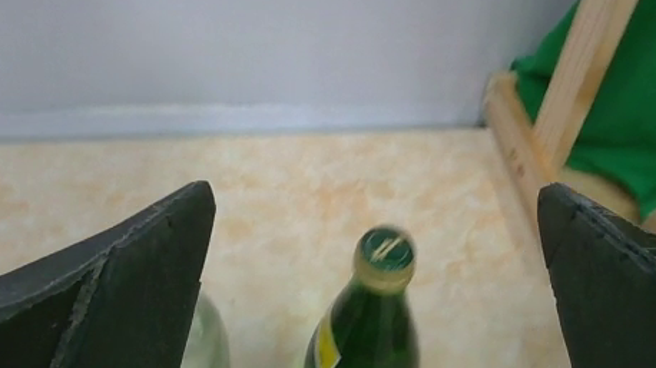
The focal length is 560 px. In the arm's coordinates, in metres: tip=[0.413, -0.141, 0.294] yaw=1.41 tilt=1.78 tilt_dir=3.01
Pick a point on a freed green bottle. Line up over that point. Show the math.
Freed green bottle: at (363, 360)
Where the gripper would land: below the image
Gap right in the image ≈ 0.009 m
Gap up in the image ≈ 0.042 m
Image right, in the arm's axes = (cos(yaw), sin(yaw)) = (cos(1.41), sin(1.41)) = (0.160, 0.987)
Image up, in the arm's axes = (-sin(yaw), cos(yaw)) = (-0.987, 0.160)
Move = gap right · image right + gap up · image up = 0.009 · (0.160, 0.987) + 0.042 · (-0.987, 0.160) = (-0.040, 0.016) m
Goal = tip + move = (0.413, -0.141) + (-0.040, 0.016) = (0.373, -0.125) m
Distance to move = √((-0.040)² + 0.016²) = 0.043 m
Lined up to begin with (within 0.02 m)? 0.043 ≥ 0.02, so no
